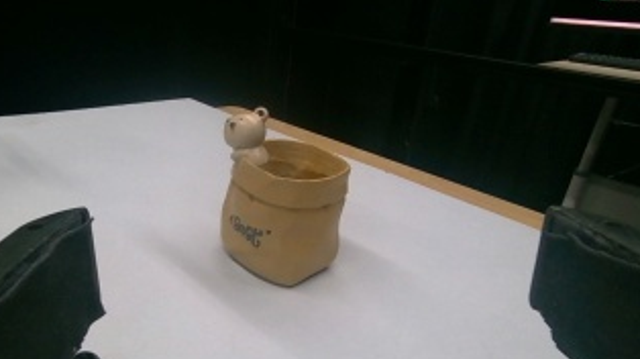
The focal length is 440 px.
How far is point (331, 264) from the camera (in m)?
0.33
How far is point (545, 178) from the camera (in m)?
1.87
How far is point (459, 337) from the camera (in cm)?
26.6
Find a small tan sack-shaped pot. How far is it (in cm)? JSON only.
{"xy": [284, 204], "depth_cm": 26.7}
